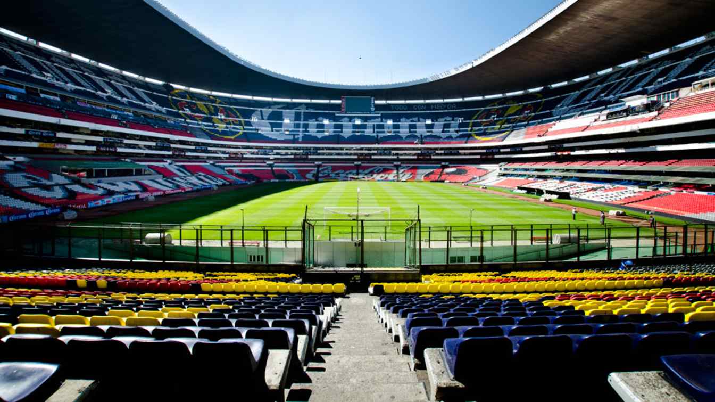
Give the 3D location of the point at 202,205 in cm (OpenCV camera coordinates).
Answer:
(-1710, 47, 4053)

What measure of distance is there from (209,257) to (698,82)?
187ft

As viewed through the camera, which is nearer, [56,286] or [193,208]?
[56,286]

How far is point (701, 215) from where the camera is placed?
29781 mm

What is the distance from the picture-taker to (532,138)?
233 ft

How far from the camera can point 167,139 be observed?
229 feet

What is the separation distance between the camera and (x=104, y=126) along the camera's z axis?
53.3 metres

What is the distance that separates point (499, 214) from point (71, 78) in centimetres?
6362

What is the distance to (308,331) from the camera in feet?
16.6

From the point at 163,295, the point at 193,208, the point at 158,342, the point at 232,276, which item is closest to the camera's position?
the point at 158,342

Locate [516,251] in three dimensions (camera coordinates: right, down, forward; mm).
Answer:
(8604, 2700, 19781)

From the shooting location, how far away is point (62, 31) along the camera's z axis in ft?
156

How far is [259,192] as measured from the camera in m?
53.8

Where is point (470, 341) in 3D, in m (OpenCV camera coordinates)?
(0.89, 1.11, 2.91)

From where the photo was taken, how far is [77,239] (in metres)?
22.5

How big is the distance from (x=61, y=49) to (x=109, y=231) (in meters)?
48.1

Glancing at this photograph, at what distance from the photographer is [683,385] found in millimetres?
2158

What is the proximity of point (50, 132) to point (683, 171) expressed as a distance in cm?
7311

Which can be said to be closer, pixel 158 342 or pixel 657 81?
pixel 158 342

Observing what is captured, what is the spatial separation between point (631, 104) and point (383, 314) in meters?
60.7

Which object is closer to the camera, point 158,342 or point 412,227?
point 158,342

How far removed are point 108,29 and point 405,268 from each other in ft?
169

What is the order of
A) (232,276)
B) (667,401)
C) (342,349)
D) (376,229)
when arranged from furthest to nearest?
(376,229) > (232,276) > (342,349) > (667,401)
